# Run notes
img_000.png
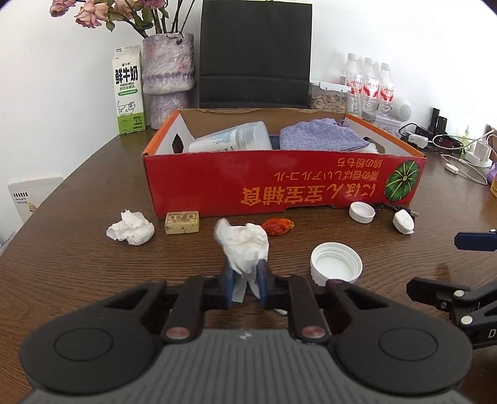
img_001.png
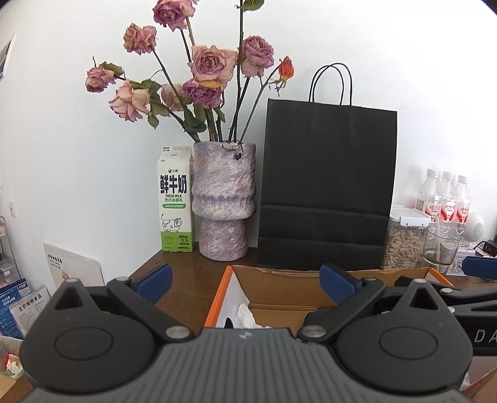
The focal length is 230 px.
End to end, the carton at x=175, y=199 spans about 233 mm.
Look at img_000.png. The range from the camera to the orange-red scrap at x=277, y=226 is 208 mm.
